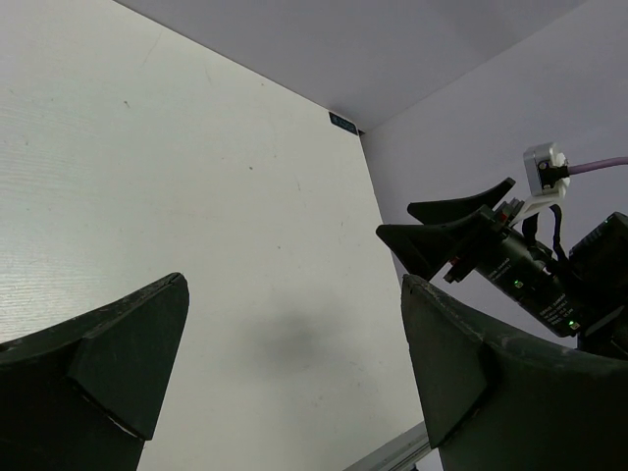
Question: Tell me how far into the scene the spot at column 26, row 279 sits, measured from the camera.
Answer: 14.1 inches.

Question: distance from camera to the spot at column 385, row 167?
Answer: 38.6 inches.

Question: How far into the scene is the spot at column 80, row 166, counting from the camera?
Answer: 16.9 inches.

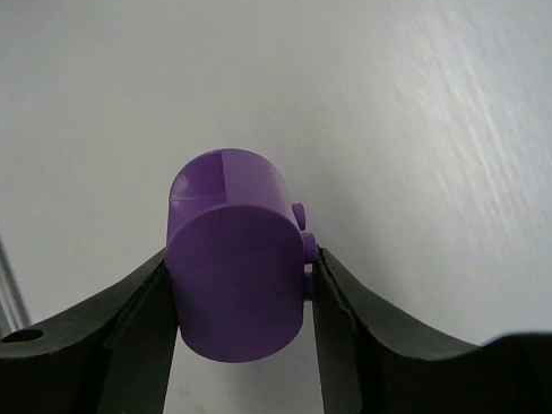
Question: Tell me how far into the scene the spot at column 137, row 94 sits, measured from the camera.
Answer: 11.1 inches.

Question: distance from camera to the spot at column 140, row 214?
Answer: 11.3 inches.

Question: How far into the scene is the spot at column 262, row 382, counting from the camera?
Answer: 10.9 inches.

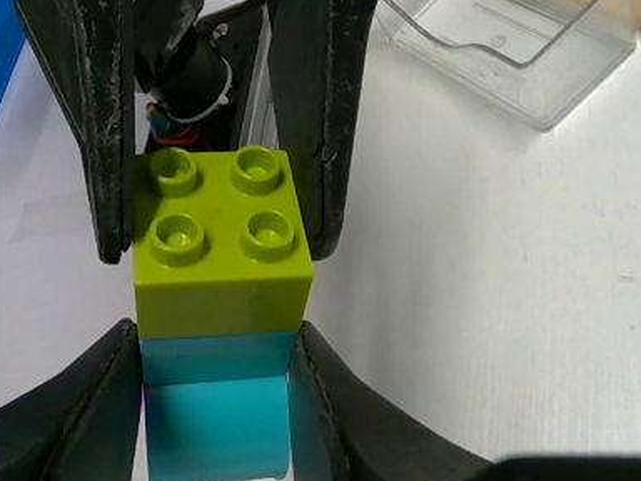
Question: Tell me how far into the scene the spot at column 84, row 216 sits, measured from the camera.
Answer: 22.5 inches.

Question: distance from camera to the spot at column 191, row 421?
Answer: 5.4 inches.

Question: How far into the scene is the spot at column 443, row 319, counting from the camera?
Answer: 15.0 inches.

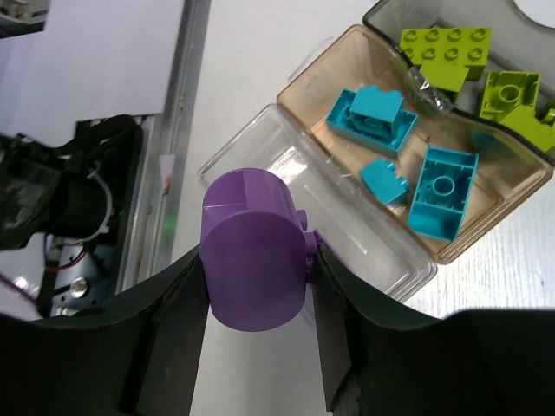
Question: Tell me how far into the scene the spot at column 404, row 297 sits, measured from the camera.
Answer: 7.7 inches.

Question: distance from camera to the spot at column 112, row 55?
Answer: 16.1 inches.

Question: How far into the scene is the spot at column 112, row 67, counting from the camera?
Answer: 15.9 inches.

